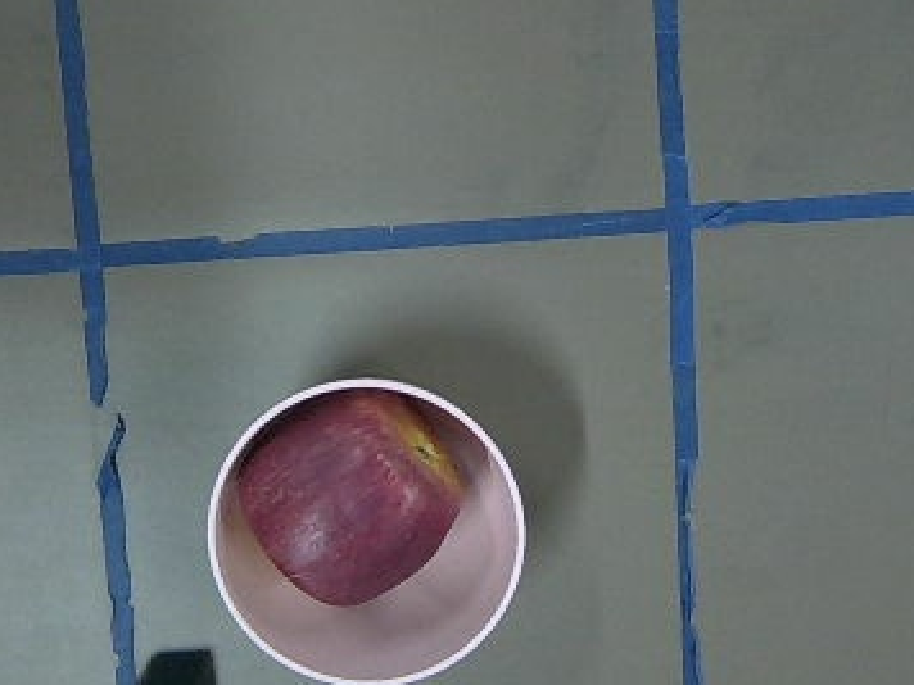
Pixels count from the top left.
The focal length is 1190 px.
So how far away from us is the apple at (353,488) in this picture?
46.1 cm
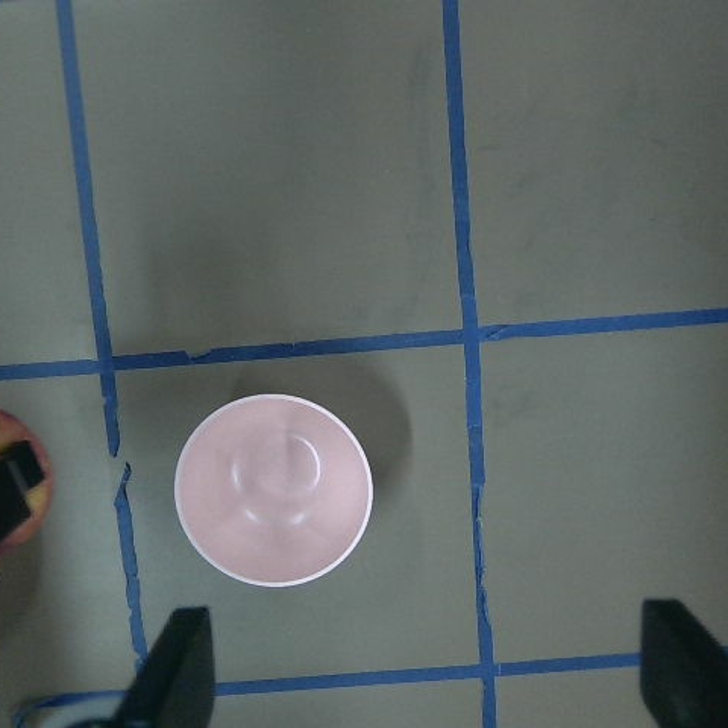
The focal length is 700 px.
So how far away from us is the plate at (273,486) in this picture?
47.3 cm
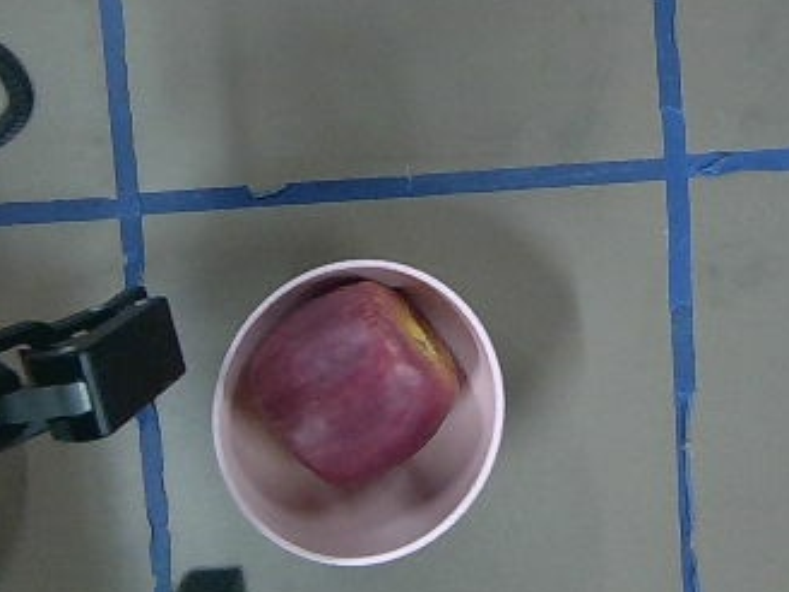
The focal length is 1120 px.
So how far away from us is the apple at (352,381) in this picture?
43.4 cm
